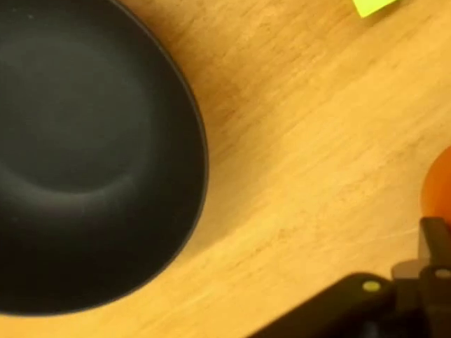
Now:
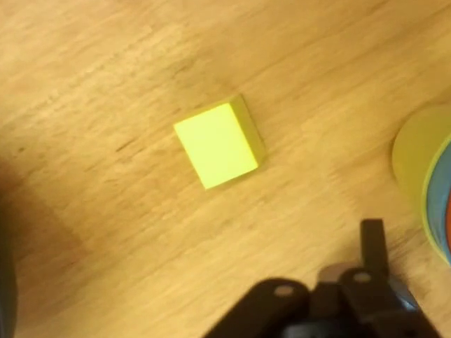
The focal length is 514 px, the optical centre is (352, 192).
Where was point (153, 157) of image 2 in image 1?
out of view
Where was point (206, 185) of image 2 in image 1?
[362, 14]
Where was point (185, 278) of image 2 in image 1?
[335, 122]
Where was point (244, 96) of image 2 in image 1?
out of view
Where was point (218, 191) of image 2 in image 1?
[364, 28]
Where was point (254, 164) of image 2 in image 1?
out of view
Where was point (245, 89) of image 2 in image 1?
out of view
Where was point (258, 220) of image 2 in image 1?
[402, 58]
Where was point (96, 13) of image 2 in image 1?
out of view
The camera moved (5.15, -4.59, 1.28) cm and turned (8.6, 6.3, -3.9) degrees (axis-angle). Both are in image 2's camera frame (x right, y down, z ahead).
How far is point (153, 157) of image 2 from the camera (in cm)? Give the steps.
Same point in image 1: out of view, so can't triangulate
Estimated depth ≈ 26.6 cm
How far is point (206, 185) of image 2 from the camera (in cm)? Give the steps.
Same point in image 1: (362, 14)
Lens distortion: small
With the camera's turn undone = (362, 14) rotated by (-8.6, -6.3, 3.9) degrees = (315, 96)
Disparity in x = 315 − 206 = 109 px
Pixels from centre = 315 − 352 = -37 px
Depth = (focal length × move right − pixels from centre × move ahead) / disparity = (514 × 5.15 − (-37) × 1.28) / 109 = (2647.1 − (-47.36)) / 109 = 2694.46 / 109 = 24.7 cm
